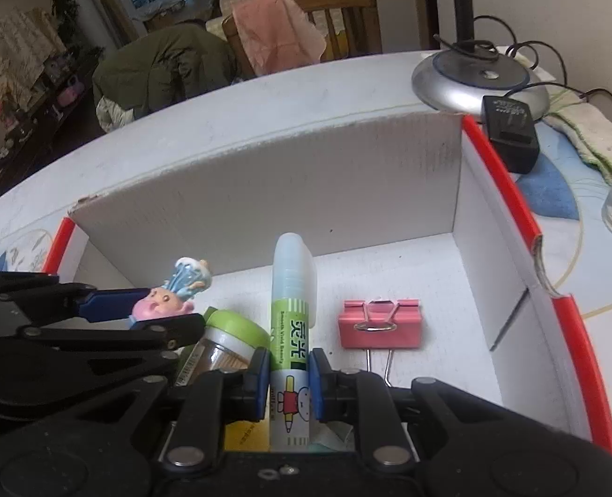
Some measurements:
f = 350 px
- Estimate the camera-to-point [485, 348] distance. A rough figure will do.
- Approximately 201mm.
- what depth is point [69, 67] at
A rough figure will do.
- Approximately 3028mm.
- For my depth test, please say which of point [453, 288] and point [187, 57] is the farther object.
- Point [187, 57].
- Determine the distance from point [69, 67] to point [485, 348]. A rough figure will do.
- Approximately 4625mm.
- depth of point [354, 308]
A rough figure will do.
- Approximately 217mm.
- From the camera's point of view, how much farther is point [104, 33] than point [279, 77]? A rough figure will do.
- Approximately 2857mm.
